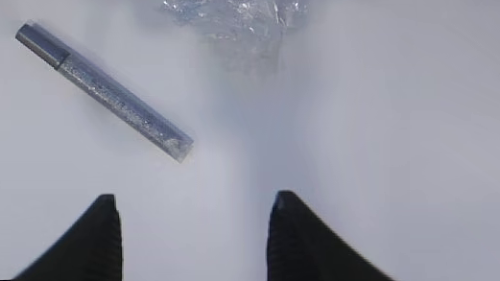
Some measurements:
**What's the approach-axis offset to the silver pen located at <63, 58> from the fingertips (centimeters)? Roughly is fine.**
18 cm.

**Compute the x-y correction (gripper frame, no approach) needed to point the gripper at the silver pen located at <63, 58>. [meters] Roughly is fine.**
0.08 m to the left, then 0.02 m down.

